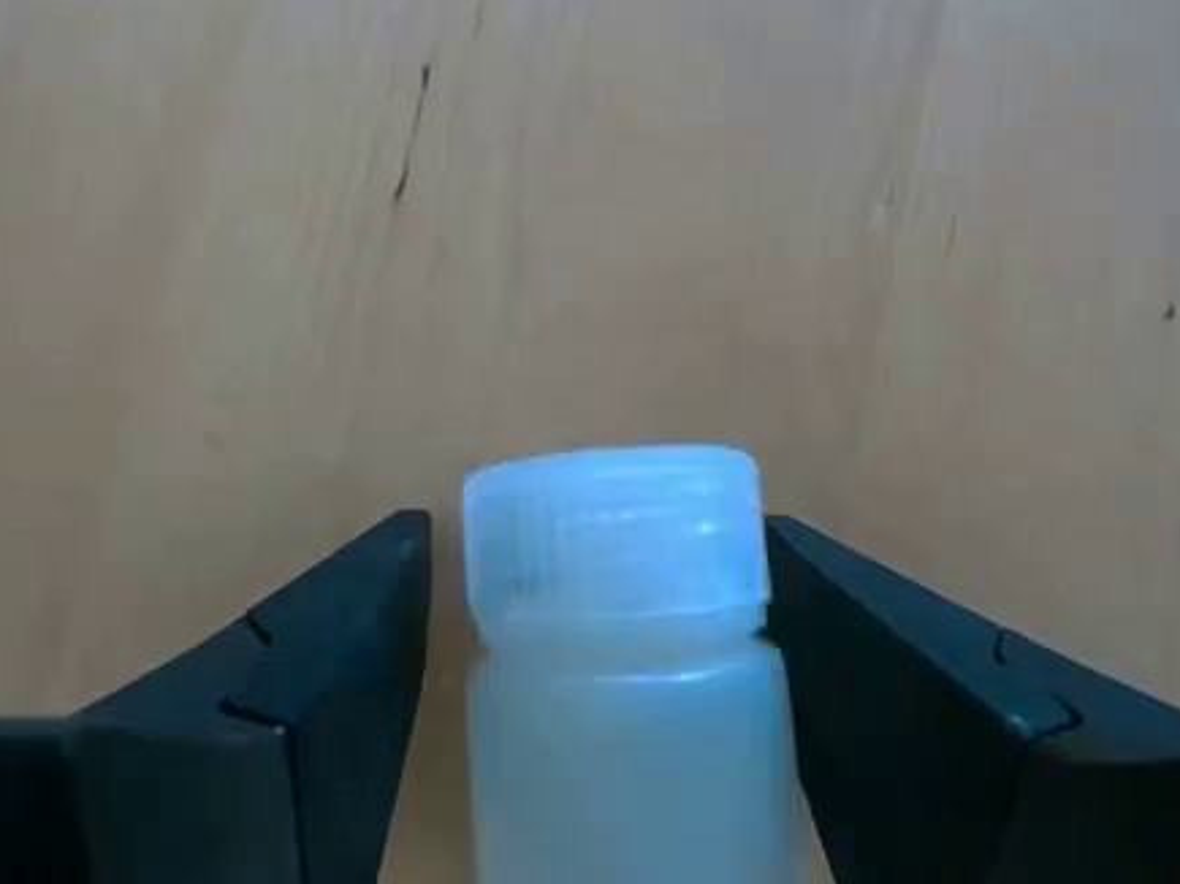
What's the real length of the white cap at pixel (x=611, y=532), longest dimension? Answer: about 0.032 metres
How wide is the white cap at pixel (x=611, y=532) from the gripper's point of view? Answer: about 0.017 metres
Find the depth of the white cap at pixel (x=611, y=532). Answer: about 0.085 metres
